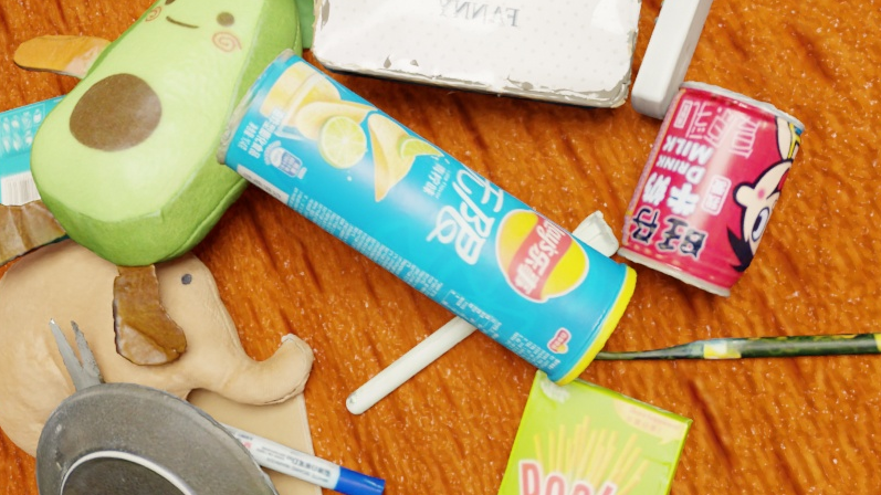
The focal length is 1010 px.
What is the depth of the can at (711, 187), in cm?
51.1
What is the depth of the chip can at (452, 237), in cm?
51.7
